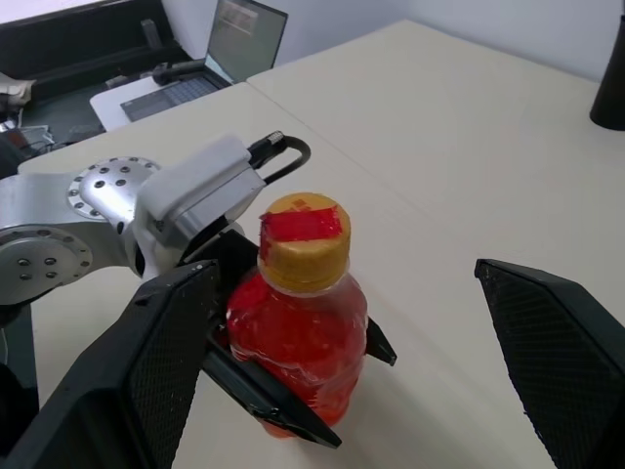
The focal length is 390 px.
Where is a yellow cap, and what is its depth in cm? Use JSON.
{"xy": [300, 266], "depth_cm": 12.2}
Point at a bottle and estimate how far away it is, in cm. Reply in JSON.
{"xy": [296, 317], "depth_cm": 14.3}
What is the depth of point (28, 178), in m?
0.23
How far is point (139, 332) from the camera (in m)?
0.07
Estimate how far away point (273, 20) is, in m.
0.87
